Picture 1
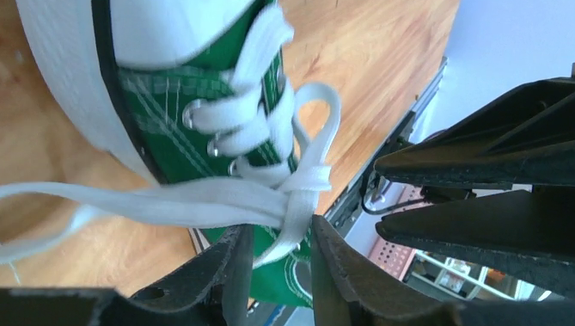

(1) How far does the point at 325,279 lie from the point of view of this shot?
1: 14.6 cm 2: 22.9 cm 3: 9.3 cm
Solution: 3
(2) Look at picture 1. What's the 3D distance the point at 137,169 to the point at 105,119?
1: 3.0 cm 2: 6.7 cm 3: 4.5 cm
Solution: 1
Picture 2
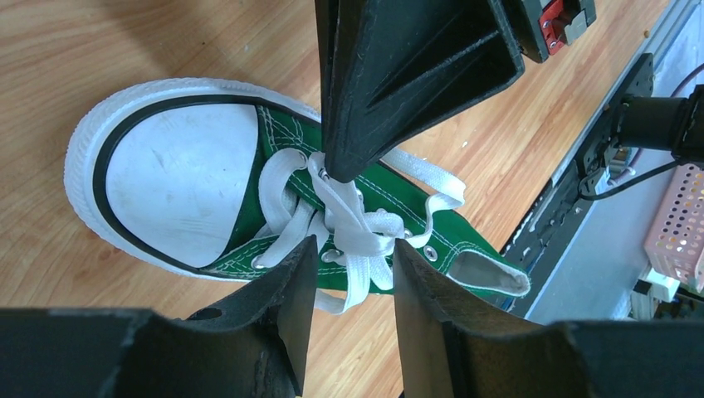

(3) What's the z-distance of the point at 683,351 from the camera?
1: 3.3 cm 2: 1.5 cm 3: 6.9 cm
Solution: 1
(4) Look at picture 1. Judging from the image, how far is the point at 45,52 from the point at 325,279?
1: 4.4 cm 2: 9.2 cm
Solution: 2
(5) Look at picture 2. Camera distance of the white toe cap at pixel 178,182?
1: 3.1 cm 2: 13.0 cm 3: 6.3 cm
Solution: 2
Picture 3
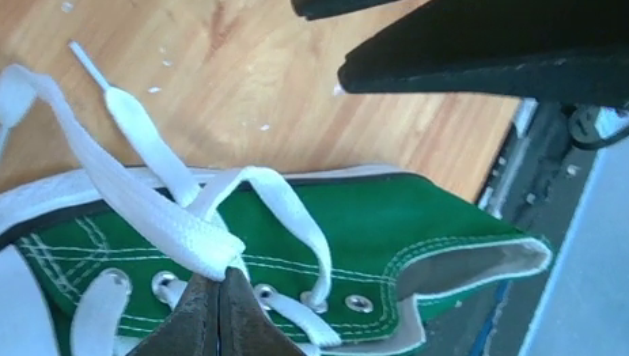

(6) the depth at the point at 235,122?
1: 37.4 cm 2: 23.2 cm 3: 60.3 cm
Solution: 2
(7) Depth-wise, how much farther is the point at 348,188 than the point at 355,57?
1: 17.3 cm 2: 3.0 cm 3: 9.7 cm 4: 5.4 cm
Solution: 4
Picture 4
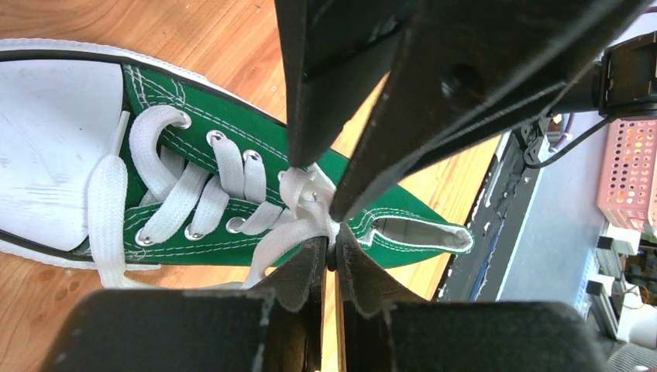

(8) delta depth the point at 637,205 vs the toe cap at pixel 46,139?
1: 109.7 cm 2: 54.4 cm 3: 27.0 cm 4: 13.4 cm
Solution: 2
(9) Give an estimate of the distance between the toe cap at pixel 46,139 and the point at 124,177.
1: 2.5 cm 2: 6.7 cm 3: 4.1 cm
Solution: 1
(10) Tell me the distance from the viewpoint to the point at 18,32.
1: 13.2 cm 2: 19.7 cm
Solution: 1
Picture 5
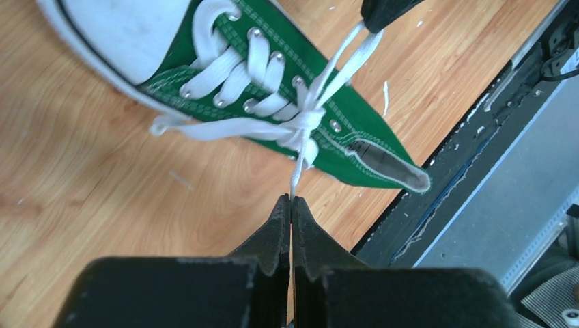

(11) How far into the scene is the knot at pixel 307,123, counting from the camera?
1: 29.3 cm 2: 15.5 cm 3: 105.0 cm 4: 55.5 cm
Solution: 2
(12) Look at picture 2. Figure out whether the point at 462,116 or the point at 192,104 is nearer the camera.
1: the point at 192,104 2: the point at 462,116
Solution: 1
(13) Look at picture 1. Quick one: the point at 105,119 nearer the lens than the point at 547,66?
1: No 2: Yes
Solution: 2
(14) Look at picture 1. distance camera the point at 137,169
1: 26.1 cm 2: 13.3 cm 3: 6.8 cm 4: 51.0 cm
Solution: 2
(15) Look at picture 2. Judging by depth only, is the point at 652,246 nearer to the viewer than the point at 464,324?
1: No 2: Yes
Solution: 1
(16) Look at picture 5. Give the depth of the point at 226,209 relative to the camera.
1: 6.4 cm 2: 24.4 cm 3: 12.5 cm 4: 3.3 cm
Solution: 2
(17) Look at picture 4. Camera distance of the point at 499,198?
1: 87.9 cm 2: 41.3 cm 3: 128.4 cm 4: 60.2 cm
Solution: 2
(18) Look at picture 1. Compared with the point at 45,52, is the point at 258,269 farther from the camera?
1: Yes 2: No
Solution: 1
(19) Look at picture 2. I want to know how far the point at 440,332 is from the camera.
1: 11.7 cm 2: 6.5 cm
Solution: 2
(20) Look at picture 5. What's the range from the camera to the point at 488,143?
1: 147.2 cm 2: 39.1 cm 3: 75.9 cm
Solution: 2
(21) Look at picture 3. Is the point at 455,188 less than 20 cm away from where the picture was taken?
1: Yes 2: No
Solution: 2
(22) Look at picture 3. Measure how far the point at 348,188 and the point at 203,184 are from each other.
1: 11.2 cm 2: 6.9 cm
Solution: 2
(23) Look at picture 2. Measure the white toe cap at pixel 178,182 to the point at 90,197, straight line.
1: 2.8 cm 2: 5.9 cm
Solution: 1
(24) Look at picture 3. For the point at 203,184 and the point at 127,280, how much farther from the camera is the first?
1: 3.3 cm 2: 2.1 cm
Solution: 1
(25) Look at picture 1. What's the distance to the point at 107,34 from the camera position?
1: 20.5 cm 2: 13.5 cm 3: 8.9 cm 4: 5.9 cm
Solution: 3
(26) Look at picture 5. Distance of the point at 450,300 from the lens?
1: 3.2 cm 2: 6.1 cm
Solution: 1
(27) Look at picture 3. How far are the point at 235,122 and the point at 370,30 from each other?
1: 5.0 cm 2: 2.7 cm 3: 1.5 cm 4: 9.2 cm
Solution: 4
